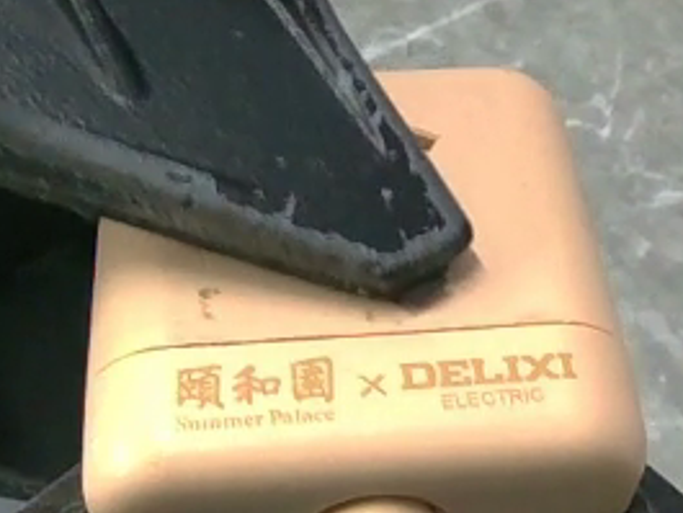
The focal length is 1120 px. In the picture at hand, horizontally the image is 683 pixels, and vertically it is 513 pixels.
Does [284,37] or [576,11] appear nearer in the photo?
[284,37]

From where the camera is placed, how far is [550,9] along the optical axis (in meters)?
0.571

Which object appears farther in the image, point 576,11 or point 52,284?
point 576,11

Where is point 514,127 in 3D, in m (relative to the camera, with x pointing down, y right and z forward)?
(-0.015, 0.020, 0.128)

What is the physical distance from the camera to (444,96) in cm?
13.3

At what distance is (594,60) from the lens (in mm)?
545

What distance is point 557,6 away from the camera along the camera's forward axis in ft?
1.866

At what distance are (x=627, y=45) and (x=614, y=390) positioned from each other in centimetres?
45.8

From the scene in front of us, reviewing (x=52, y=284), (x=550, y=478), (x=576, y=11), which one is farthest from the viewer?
(x=576, y=11)

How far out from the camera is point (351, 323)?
0.112m

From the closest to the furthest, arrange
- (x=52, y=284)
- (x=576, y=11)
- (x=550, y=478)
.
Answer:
(x=550, y=478) → (x=52, y=284) → (x=576, y=11)

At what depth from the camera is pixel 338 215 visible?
0.365 feet

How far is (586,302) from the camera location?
0.113 metres

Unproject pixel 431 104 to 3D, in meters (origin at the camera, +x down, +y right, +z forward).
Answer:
(-0.018, 0.011, 0.132)

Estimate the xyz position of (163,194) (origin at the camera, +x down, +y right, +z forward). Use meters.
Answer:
(-0.006, -0.017, 0.111)

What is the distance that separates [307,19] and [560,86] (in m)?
0.447

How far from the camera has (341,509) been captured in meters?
0.109

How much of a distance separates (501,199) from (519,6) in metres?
0.484

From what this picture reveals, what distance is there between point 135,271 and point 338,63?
0.031m

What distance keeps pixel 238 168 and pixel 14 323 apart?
0.098 metres

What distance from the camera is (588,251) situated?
11.9 centimetres
